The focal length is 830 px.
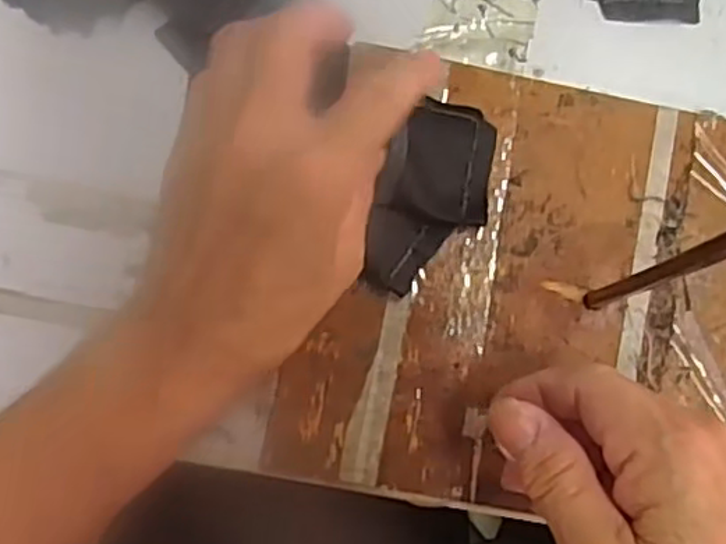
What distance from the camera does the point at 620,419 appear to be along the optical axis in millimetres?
229

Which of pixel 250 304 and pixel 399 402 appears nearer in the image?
pixel 250 304

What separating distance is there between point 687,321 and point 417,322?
0.372 ft

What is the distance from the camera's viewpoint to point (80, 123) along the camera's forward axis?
366 millimetres

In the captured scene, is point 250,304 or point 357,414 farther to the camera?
point 357,414

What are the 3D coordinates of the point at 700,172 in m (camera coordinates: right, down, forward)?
(0.145, -0.043, 0.337)

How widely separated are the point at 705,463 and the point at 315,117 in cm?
15.4

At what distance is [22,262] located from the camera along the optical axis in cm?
36.5

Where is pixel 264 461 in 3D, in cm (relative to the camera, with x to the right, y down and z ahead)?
(-3.7, 7.4, 34.2)

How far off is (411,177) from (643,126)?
0.10 m

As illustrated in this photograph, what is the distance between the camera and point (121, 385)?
0.876 ft

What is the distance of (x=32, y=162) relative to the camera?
0.37m

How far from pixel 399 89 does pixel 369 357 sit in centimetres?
11.5

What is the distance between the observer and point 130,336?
272mm

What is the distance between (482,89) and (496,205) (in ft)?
0.17

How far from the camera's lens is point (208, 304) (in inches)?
10.52

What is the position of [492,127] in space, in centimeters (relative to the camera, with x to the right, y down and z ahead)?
(5.5, -6.1, 34.3)

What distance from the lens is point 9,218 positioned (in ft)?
1.20

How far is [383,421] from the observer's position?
1.104ft

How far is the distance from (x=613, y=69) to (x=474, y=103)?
6.7 cm
